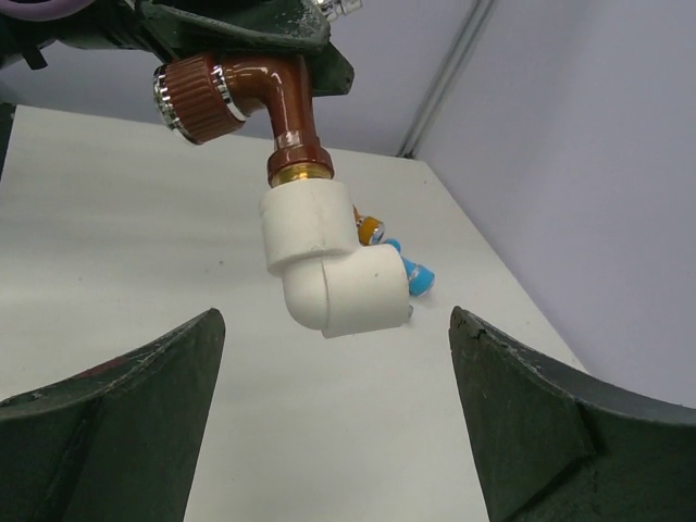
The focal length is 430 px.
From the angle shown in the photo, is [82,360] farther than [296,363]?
No

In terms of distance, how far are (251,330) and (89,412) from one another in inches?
15.12

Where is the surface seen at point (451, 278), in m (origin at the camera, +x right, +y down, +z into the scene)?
(0.158, 0.022, 0.646)

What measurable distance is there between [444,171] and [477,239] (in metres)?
0.19

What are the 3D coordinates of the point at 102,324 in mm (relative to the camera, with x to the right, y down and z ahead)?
(-227, 56, 391)

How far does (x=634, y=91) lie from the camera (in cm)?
55.9

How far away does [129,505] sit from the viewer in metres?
0.08

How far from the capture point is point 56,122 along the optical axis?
1.852 feet

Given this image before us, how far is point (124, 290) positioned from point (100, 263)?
43 millimetres

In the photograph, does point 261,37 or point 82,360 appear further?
point 82,360

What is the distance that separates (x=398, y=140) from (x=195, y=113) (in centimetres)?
79.8

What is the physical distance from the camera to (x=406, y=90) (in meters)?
0.85

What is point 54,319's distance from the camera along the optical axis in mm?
379

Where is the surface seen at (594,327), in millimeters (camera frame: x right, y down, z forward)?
(358, 92, 613)

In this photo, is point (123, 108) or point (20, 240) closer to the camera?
point (20, 240)

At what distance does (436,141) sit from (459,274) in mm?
356

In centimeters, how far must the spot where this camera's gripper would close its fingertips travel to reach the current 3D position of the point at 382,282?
2.2

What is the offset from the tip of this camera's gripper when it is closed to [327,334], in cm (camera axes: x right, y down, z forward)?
(-0.4, 0.6, 1.3)

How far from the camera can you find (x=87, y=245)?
446 mm

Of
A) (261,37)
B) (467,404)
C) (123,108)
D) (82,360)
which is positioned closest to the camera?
(467,404)

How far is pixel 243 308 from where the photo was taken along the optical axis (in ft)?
1.52

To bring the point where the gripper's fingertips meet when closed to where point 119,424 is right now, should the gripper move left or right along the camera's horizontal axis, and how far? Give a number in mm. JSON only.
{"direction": "left", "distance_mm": 40}

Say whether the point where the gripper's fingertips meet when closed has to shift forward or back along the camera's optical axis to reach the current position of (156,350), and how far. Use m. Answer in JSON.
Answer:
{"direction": "back", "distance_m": 0.045}

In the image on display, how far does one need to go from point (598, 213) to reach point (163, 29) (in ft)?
1.99

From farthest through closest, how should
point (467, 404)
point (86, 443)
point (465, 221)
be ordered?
point (465, 221) → point (467, 404) → point (86, 443)

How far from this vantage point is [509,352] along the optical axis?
0.338 feet

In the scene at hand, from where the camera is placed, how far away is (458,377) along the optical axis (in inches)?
5.45
